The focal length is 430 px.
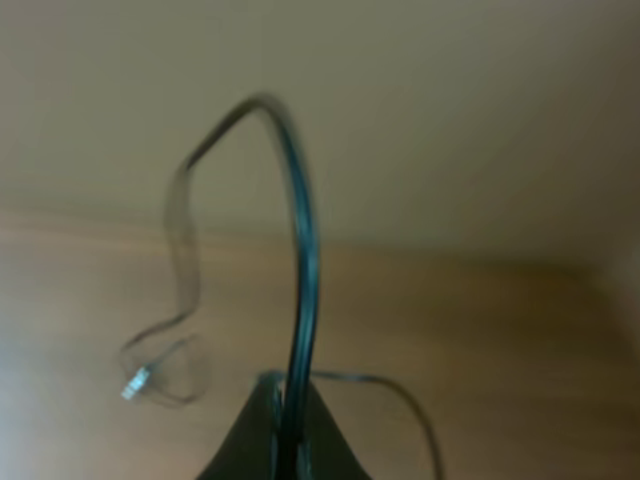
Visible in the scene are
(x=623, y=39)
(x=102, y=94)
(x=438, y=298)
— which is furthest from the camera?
(x=438, y=298)

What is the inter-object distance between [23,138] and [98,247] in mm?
164

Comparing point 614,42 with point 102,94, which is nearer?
point 614,42

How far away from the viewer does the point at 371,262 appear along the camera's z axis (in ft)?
2.10

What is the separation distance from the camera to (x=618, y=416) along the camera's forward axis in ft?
1.83

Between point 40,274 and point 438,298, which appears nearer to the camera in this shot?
point 40,274

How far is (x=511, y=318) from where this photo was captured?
0.62 metres

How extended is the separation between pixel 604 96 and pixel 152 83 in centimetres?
47.8

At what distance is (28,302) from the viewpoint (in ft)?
1.65

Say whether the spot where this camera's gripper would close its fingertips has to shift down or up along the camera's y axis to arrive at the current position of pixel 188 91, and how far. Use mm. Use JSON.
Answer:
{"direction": "up", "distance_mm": 196}

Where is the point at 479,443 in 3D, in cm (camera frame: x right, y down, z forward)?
(18.0, 23.1, 50.5)

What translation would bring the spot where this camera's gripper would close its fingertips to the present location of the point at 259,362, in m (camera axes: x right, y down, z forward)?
(-0.066, 0.112, 0.420)

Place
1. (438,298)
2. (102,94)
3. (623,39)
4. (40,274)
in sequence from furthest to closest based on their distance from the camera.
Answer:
(438,298) → (40,274) → (102,94) → (623,39)

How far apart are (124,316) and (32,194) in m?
0.24

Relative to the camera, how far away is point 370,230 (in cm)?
64.6

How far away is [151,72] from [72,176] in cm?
21.4

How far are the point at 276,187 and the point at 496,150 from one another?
0.900ft

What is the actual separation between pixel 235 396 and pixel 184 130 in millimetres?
314

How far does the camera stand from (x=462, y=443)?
0.50 m

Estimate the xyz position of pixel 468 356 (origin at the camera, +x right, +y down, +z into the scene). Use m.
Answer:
(0.190, 0.150, 0.573)

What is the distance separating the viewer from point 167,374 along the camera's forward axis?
484 mm

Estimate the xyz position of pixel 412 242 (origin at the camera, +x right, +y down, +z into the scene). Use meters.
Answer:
(0.138, 0.003, 0.666)

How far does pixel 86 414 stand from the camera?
0.44 metres

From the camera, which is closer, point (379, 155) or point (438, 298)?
point (379, 155)

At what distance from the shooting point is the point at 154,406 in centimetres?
46.0

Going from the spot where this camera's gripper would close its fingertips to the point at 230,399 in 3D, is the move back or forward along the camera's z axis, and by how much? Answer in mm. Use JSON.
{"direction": "forward", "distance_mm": 386}

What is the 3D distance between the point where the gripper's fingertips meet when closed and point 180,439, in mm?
416
